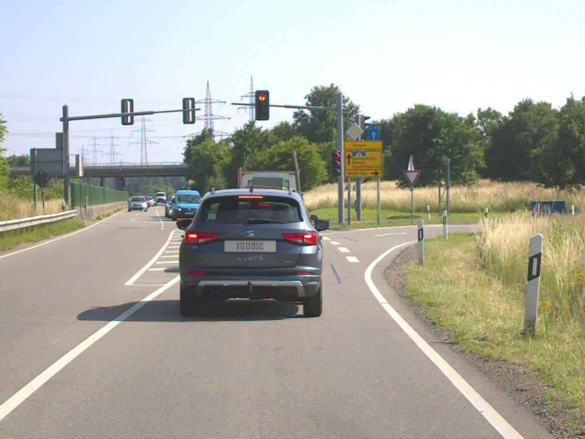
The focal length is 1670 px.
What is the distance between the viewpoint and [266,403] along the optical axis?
12.1 meters

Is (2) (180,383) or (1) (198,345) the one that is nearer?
(2) (180,383)

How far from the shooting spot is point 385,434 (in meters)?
10.7

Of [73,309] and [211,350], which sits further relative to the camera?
[73,309]

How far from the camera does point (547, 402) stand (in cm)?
1229

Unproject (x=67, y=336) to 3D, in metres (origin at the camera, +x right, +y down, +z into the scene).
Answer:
(-2.39, 1.24, 17.73)

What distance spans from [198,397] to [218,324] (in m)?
7.09

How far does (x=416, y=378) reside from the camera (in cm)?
1379

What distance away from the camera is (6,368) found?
1437 centimetres

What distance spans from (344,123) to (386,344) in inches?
2347

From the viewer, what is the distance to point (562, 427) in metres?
11.1

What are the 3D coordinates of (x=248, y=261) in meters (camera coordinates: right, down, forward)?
(-0.53, 0.50, 20.04)

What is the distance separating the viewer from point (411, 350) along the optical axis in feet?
53.0

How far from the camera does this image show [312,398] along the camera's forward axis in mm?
12327

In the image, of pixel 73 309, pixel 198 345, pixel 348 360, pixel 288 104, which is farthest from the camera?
pixel 288 104

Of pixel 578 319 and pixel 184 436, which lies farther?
pixel 578 319

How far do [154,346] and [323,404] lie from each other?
15.5 feet

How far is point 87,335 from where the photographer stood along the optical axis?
697 inches

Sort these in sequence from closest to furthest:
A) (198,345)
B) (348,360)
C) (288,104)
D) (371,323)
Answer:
1. (348,360)
2. (198,345)
3. (371,323)
4. (288,104)

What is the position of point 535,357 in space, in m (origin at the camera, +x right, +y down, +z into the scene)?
(2.24, 1.26, 15.41)

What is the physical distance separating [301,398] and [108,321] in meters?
7.76

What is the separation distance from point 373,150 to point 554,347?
2375 inches

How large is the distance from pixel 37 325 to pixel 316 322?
10.8 ft
